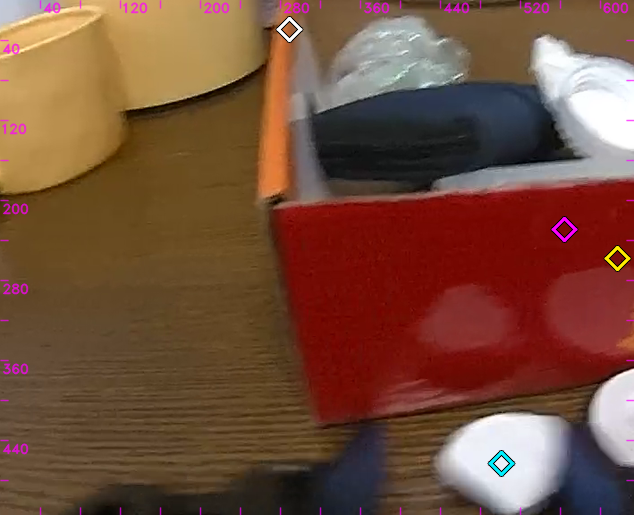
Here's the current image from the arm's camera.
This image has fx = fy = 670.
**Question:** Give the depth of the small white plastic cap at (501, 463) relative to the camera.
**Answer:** I'd estimate 14.5 cm.

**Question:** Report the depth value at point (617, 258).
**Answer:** Looks like 14.6 cm.

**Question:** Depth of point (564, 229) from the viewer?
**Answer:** Its depth is about 14.0 cm.

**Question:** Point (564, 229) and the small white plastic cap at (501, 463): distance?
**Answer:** It's about 5.6 cm.

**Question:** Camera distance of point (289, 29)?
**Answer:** I'd say 26.0 cm.

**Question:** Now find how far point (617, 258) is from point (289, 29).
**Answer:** Around 16.9 cm.

